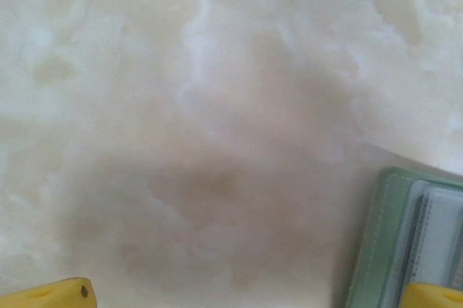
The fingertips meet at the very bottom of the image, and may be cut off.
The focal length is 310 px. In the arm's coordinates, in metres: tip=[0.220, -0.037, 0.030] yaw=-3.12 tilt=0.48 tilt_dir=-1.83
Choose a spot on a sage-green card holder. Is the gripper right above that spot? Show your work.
Sage-green card holder: at (434, 227)
Spot straight below the gripper: (239, 276)
Error right in the picture: about 0.070 m
Error up in the picture: about 0.018 m
Picture right, in the arm's axes = (cos(yaw), sin(yaw)) = (cos(-3.12), sin(-3.12)) = (-1.000, -0.022)
Picture up, in the arm's axes = (-sin(yaw), cos(yaw)) = (0.022, -1.000)
Move = error right * picture right + error up * picture up = 0.070 * (-1.000, -0.022) + 0.018 * (0.022, -1.000) = (-0.070, -0.020) m
Target = tip + move = (0.220, -0.037) + (-0.070, -0.020) = (0.150, -0.057) m
Distance to move = sqrt((-0.070)^2 + (-0.020)^2) = 0.073 m
Lined up (within 0.02 m)? 0.073 >= 0.02, so no
